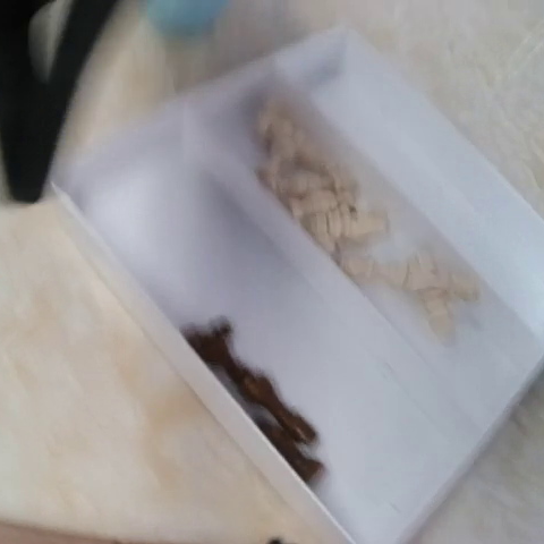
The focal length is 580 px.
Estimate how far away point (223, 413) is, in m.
0.291
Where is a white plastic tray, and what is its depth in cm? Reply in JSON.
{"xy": [405, 405], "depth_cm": 32.8}
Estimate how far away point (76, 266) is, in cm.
32.8
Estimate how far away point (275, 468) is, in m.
0.274
